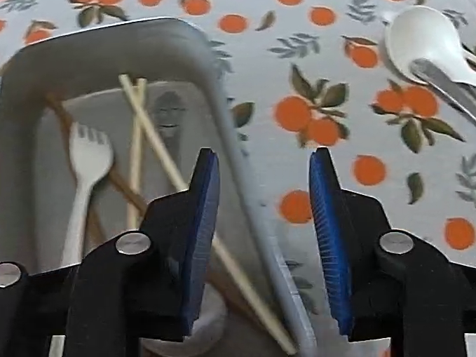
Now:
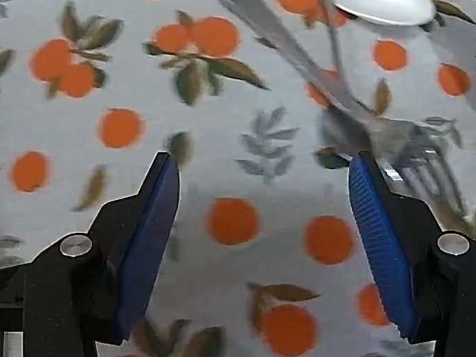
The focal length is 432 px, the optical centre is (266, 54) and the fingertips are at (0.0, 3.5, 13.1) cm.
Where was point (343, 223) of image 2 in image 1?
out of view
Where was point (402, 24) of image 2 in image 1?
out of view
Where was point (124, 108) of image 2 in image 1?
[368, 155]
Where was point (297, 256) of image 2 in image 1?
out of view
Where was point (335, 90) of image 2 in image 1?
out of view
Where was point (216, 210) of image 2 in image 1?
[449, 226]
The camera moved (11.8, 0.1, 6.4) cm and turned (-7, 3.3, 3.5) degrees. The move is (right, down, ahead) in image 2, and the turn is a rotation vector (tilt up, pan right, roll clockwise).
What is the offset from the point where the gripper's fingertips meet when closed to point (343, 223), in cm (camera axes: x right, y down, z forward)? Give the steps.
Match in image 1: out of view, so can't triangulate
Estimated depth ≈ 17.0 cm
Right of the camera ≈ 3.2 cm
Down from the camera ≈ 7.1 cm
Offset = (right, down, depth) - fingertips = (3.2, 7.1, 17.0) - (0.0, 3.5, 13.1) = (3.2, 3.6, 3.9) cm
Between the fingers? no
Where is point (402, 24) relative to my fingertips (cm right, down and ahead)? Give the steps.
Match in image 1: out of view, so can't triangulate
Estimated depth ≈ 22.0 cm
Right of the camera ≈ 7.2 cm
Down from the camera ≈ -1.6 cm
Offset = (right, down, depth) - fingertips = (7.2, -1.6, 22.0) - (0.0, 3.5, 13.1) = (7.2, -5.1, 8.9) cm
Between the fingers? no
